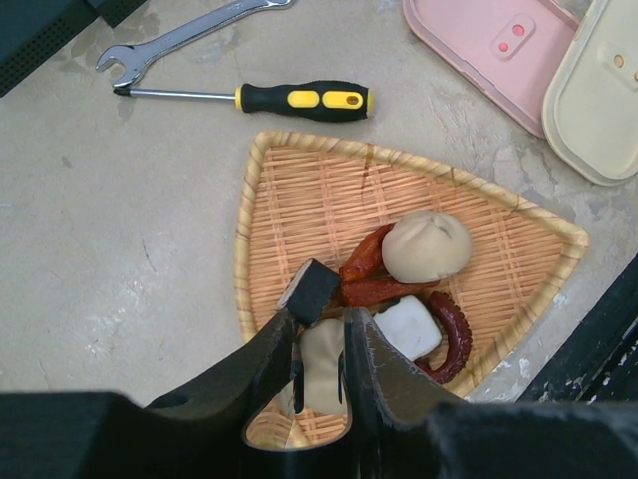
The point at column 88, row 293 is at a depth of 32.4 centimetres.
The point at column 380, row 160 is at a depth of 30.0 centimetres.
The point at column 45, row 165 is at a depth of 34.0 centimetres.
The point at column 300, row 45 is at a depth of 35.0 centimetres.
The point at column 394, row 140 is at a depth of 33.5 centimetres.
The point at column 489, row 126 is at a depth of 33.4 centimetres.
